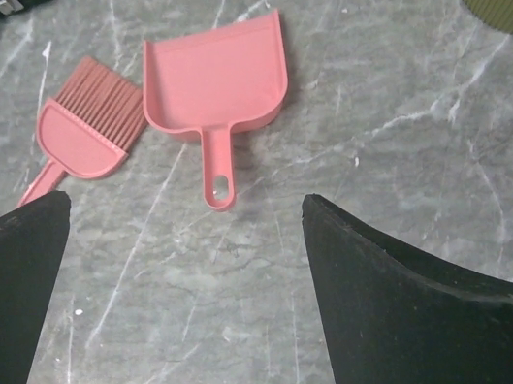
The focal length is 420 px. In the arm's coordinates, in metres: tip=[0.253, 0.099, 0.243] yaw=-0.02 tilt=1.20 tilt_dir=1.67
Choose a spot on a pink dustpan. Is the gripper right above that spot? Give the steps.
Pink dustpan: at (216, 80)
Spot straight below the gripper: (271, 252)
Offset right in the image: about -0.045 m
Offset up in the image: about 0.169 m
Image right, in the arm's axes = (cos(yaw), sin(yaw)) = (cos(-0.02), sin(-0.02)) = (1.000, -0.020)
Image up, in the arm's axes = (-sin(yaw), cos(yaw)) = (0.020, 1.000)
Move = offset right * image right + offset up * image up = -0.045 * (1.000, -0.020) + 0.169 * (0.020, 1.000) = (-0.042, 0.170) m
Goal = tip + move = (0.253, 0.099) + (-0.042, 0.170) = (0.211, 0.269) m
Distance to move = sqrt((-0.042)^2 + 0.170^2) = 0.175 m
Lined up (within 0.02 m)? 0.175 >= 0.02, so no
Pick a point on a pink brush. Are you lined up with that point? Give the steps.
Pink brush: at (90, 120)
Spot straight below the gripper: (271, 252)
Offset right in the image: about -0.182 m
Offset up in the image: about 0.137 m
Image right, in the arm's axes = (cos(yaw), sin(yaw)) = (cos(-0.02), sin(-0.02)) = (1.000, -0.020)
Image up, in the arm's axes = (-sin(yaw), cos(yaw)) = (0.020, 1.000)
Move = offset right * image right + offset up * image up = -0.182 * (1.000, -0.020) + 0.137 * (0.020, 1.000) = (-0.179, 0.141) m
Goal = tip + move = (0.253, 0.099) + (-0.179, 0.141) = (0.074, 0.240) m
Distance to move = sqrt((-0.179)^2 + 0.141^2) = 0.228 m
Lined up (within 0.02 m)? 0.228 >= 0.02, so no
